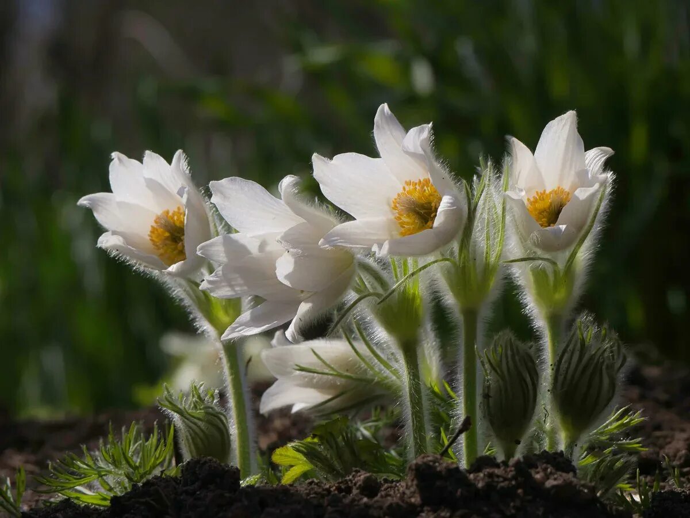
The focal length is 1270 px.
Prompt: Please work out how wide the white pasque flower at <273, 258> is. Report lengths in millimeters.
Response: 61 mm, roughly.

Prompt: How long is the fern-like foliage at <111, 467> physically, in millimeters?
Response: Around 55 mm, longest side.

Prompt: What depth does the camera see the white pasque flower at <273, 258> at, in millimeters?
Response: I'd estimate 485 mm.

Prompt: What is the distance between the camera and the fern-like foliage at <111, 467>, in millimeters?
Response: Its depth is about 506 mm.

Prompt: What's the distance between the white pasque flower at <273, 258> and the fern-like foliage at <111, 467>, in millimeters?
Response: Looks like 108 mm.

